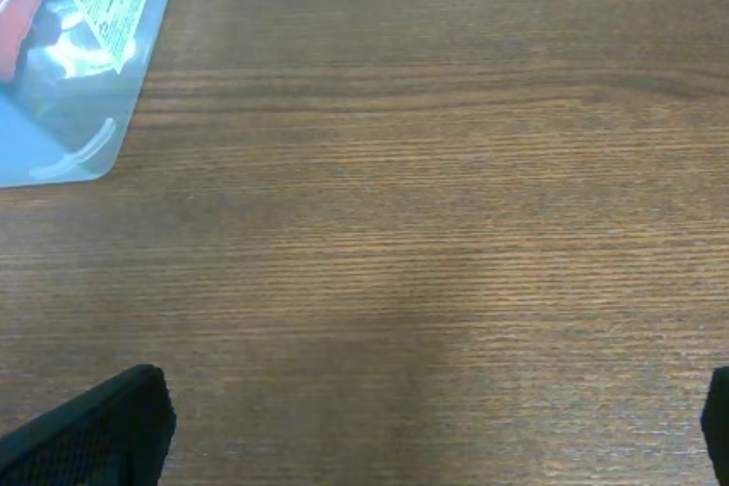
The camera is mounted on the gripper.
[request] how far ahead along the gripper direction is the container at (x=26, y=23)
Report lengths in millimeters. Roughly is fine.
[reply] 124mm
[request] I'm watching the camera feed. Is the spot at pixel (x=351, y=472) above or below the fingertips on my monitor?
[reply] below
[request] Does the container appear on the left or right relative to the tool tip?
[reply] left
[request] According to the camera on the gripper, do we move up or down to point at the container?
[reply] up
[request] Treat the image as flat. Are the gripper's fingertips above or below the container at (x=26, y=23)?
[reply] below
